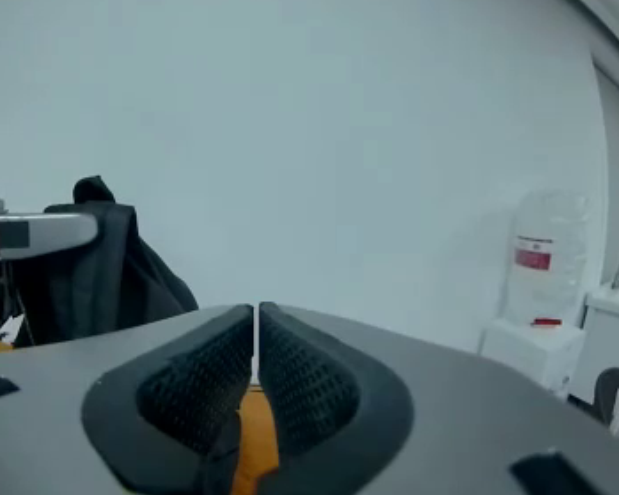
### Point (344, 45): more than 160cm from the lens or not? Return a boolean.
False

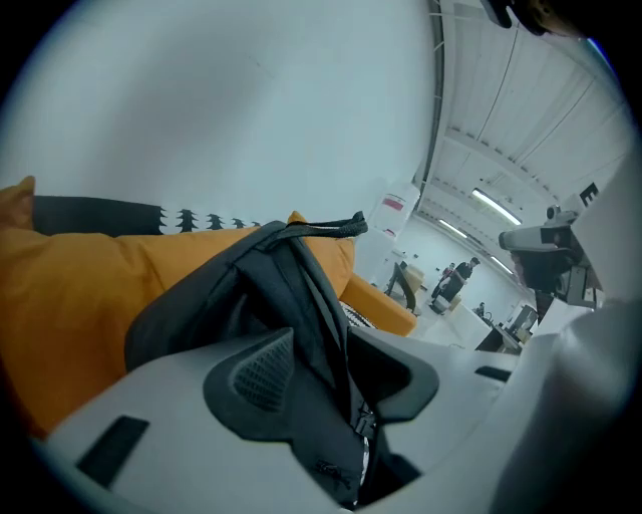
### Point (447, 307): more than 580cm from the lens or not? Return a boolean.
False

